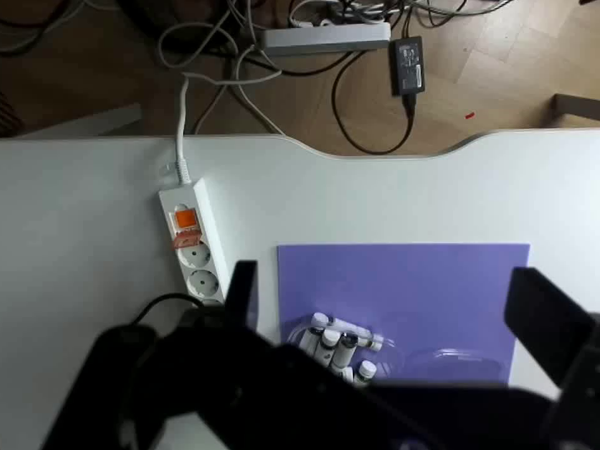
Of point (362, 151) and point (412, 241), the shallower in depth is point (412, 241).
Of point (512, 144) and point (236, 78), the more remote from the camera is point (236, 78).
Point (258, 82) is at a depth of 1.27 metres.
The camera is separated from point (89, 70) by 1.29 metres.
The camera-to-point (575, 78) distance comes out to 1.21 metres.
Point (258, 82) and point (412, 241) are 0.83 metres apart.
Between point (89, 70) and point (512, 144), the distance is 1.17 metres.
